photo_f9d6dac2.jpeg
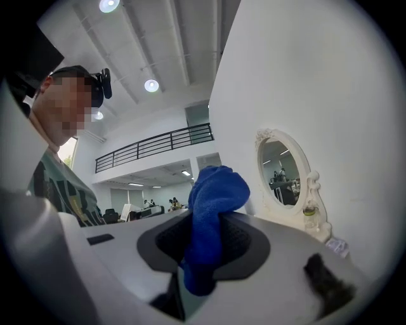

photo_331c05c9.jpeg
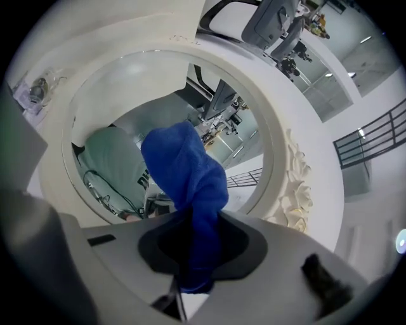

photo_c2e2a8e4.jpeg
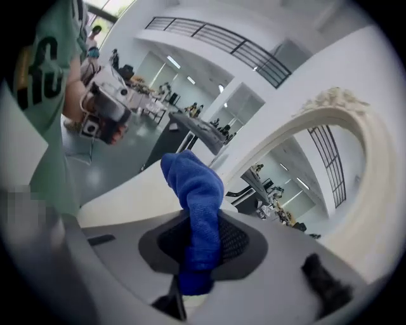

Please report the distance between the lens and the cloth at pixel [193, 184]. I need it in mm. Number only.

102

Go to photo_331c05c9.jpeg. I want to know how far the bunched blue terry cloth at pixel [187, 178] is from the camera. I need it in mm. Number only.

99

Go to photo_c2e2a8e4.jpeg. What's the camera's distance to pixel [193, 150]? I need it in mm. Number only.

995

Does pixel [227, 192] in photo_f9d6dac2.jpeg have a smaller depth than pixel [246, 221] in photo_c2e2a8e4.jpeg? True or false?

False.

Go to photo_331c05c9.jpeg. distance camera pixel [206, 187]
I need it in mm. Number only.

97

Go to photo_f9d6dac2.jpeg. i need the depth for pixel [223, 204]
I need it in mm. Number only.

91

